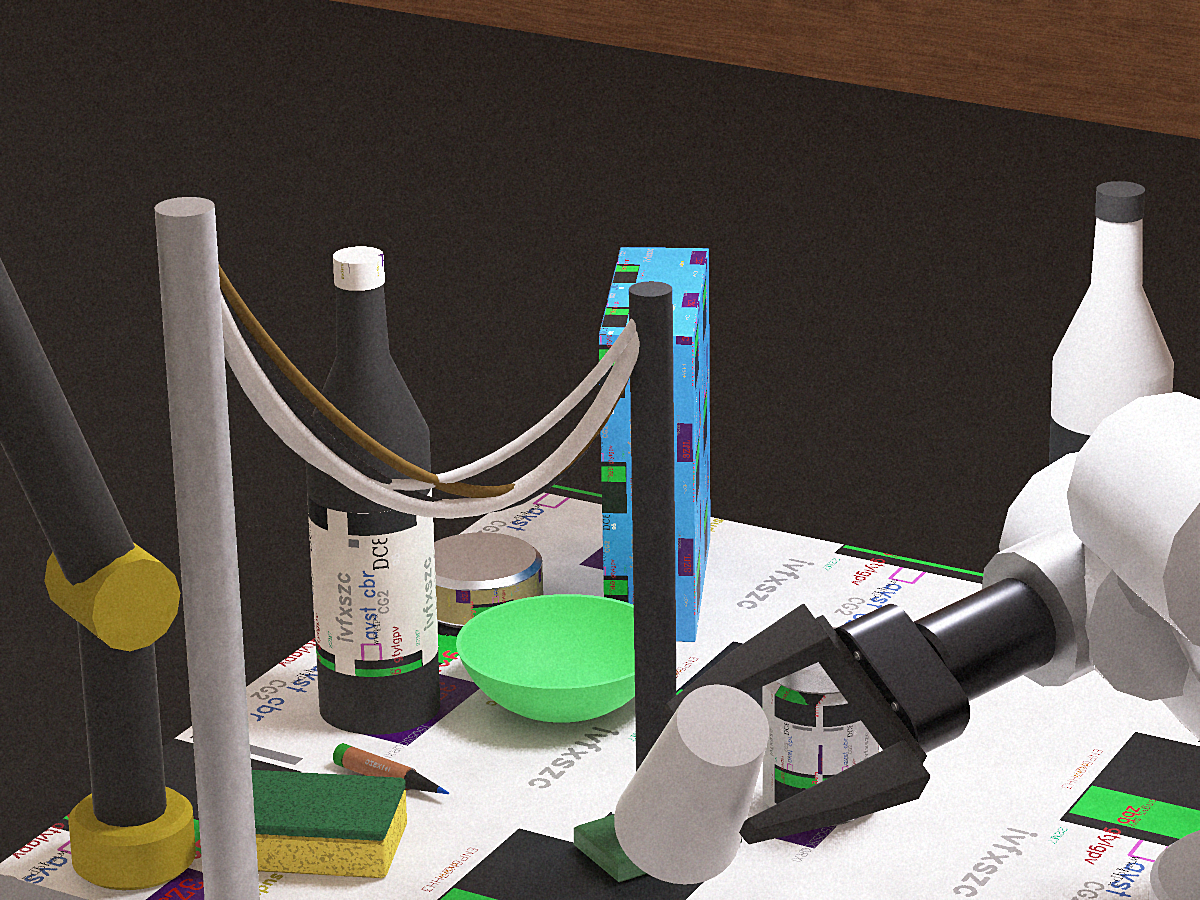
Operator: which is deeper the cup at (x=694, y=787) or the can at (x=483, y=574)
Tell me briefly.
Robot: That would be the can.
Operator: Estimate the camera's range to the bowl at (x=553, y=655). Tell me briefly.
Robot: That's 2.19 m.
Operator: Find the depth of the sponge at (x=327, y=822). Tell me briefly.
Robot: It's 1.96 m away.
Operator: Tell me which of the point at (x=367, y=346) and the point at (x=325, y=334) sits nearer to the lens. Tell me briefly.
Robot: Closer: the point at (x=367, y=346)
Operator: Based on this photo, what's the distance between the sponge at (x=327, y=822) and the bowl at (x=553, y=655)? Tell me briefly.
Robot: It's about 0.28 m.
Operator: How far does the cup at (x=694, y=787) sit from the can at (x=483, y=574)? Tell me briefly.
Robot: It comes to 0.58 m.
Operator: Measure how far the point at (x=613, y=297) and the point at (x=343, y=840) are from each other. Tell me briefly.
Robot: Roughly 0.44 m.
